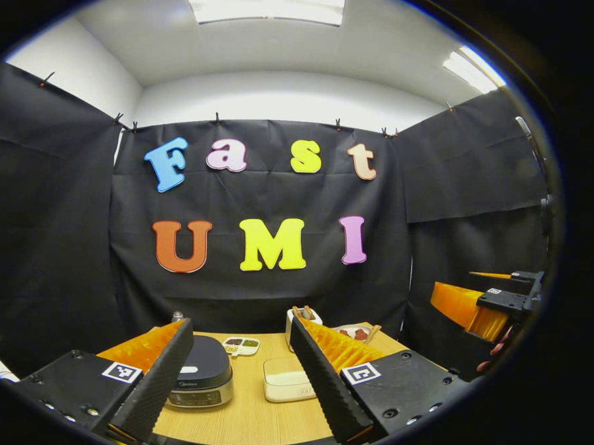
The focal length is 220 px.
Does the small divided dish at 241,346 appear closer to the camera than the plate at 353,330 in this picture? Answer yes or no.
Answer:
yes
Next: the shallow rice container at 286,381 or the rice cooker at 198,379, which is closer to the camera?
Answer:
rice cooker
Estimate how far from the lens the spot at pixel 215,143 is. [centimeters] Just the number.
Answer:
103.1
